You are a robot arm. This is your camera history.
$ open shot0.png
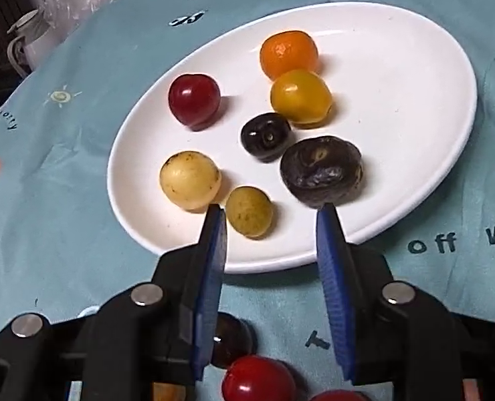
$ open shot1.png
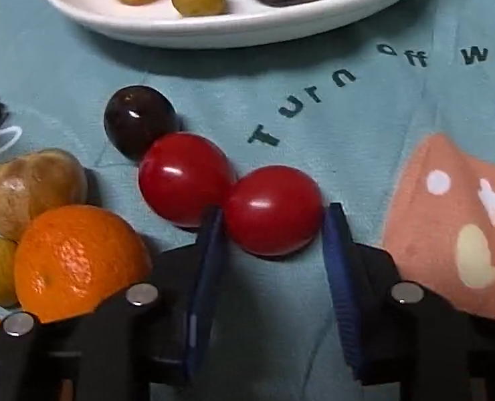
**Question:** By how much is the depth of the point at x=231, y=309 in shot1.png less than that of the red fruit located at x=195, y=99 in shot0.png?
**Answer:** 18.0 centimeters.

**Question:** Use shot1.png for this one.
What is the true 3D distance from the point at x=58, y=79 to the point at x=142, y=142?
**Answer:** Roughly 8.6 centimeters.

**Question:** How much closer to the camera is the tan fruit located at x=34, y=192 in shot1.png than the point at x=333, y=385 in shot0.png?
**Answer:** 5.3 centimeters.

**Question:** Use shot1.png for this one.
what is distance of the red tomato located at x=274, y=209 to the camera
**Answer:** Roughly 11.7 centimeters.

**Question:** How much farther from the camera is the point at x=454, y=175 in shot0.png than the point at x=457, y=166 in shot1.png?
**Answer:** 8.2 centimeters.

